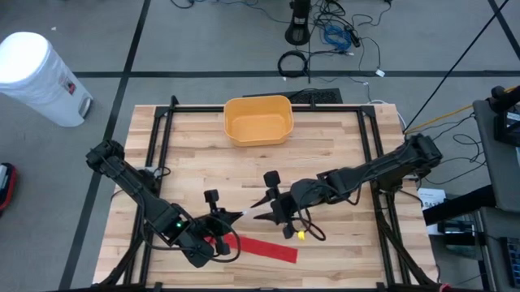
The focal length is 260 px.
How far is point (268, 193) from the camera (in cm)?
70.9
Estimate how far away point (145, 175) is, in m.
0.898
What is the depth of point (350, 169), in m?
0.660
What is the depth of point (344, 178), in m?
0.655
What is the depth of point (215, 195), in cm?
70.6
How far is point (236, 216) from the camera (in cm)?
75.8
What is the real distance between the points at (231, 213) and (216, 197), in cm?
7.8
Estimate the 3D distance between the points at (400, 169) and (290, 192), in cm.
36.8
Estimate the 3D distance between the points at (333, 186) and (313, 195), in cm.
8.9
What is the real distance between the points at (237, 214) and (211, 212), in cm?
13.4
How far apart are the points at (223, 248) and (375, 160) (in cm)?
46.1
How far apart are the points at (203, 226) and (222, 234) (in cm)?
5.9
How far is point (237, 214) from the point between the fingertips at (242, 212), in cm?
1.8
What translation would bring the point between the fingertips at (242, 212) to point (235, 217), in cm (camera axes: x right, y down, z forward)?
-1.9, 0.7, -2.8
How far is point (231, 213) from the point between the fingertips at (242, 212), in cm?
4.5
